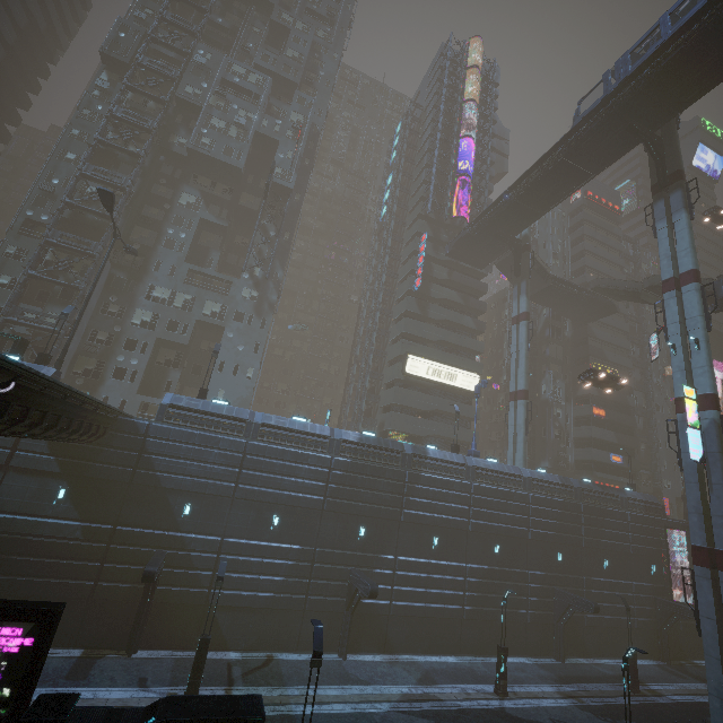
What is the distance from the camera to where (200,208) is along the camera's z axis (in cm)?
4178

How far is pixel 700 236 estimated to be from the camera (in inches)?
2734

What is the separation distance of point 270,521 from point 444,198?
48.0 m

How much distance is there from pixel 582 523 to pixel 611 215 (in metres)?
55.5

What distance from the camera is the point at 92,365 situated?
34.4 metres

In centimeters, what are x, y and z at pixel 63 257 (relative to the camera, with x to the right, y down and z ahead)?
(-2833, -995, 3441)

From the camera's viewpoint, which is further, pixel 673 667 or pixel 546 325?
pixel 546 325

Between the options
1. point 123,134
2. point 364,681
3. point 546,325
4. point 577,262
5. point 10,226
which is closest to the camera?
point 364,681

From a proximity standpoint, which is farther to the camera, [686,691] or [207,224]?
[207,224]

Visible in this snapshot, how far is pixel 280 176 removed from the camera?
43281mm

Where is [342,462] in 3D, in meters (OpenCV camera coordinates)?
(-1.35, 7.31, 26.12)

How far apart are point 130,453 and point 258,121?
1619 inches

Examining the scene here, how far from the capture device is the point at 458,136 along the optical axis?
56625 millimetres

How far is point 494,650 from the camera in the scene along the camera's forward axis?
27.0 metres

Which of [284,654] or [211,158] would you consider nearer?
[284,654]

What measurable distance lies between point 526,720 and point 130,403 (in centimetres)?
3777

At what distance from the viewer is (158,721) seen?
9625 millimetres

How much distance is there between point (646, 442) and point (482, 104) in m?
60.5

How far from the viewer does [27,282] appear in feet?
113

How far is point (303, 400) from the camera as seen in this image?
65.8 meters

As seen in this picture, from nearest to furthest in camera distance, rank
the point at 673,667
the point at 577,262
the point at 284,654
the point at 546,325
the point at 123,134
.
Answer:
the point at 284,654
the point at 673,667
the point at 123,134
the point at 546,325
the point at 577,262

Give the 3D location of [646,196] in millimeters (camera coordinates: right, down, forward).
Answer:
(60906, -35337, 77188)

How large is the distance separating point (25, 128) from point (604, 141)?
94622 mm
